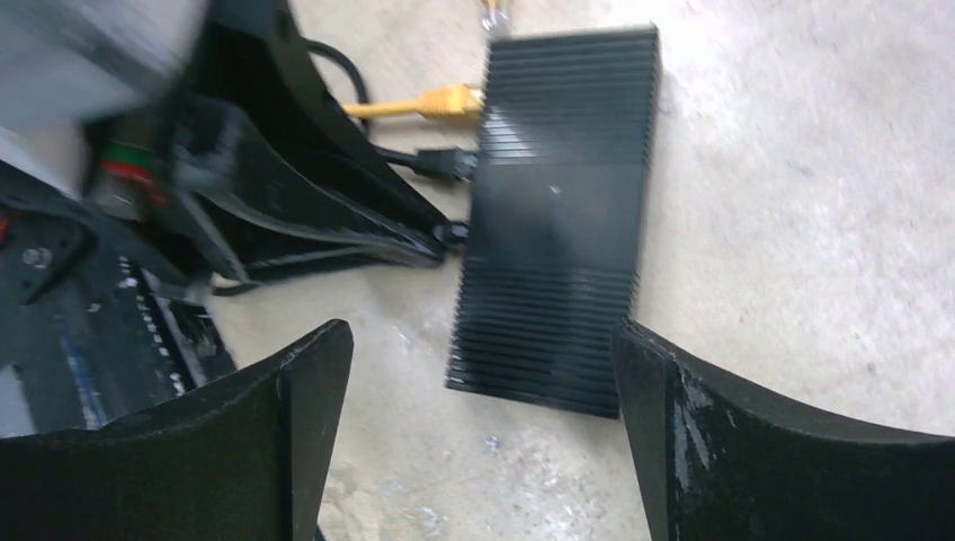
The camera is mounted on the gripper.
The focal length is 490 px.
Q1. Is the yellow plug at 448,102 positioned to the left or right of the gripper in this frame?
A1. Left

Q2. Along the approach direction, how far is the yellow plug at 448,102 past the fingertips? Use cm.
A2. Around 12.2 cm

